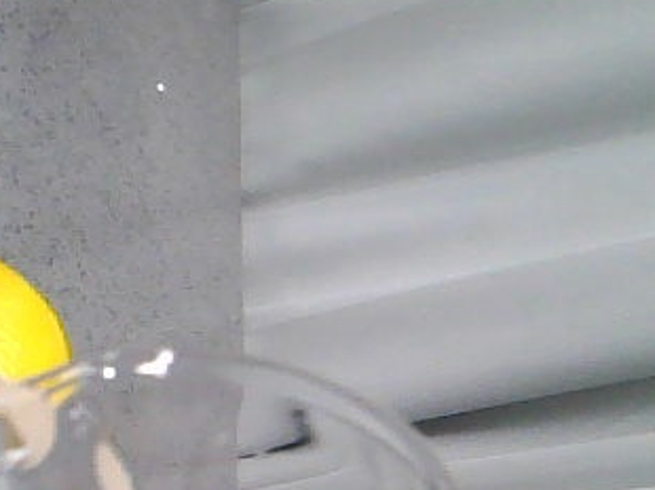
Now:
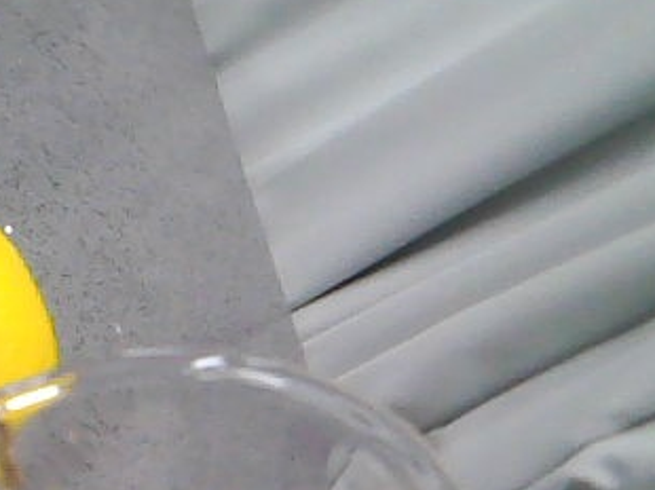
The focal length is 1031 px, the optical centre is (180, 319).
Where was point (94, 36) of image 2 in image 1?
[150, 145]
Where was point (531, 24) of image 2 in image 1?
[547, 266]
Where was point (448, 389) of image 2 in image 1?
out of view
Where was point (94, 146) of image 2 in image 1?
[123, 247]
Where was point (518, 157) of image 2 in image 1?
[503, 382]
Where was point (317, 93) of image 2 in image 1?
[331, 261]
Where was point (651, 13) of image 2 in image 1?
out of view
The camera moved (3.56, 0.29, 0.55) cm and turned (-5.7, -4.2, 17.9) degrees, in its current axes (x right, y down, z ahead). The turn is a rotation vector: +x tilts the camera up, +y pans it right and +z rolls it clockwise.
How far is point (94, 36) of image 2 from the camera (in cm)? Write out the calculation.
Match in image 1: (150, 145)
Lens distortion: small
Without the rotation = (150, 145) rotated by (5.7, 4.2, -17.9) degrees = (155, 46)
Parallax in x = 155 - 94 = 61 px
Pixels from centre = 155 - 180 = -25 px
Depth = (focal length · move right - pixels from centre · move ahead) / parallax = (1031 · 3.56 - (-25) · 0.55) / 61 = (3670.36 - (-13.75)) / 61 = 3684.11 / 61 = 60.4 cm
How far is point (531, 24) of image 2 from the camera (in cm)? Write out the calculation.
Match in image 1: (547, 266)
Lens distortion: small
Without the rotation = (547, 266) rotated by (5.7, 4.2, -17.9) degrees = (588, 33)
Parallax in x = 588 - 531 = 57 px
Pixels from centre = 588 - 180 = 408 px
Depth = (focal length · move right - pixels from centre · move ahead) / parallax = (1031 · 3.56 - 408 · 0.55) / 57 = (3670.36 - 224.4) / 57 = 3445.96 / 57 = 60.5 cm
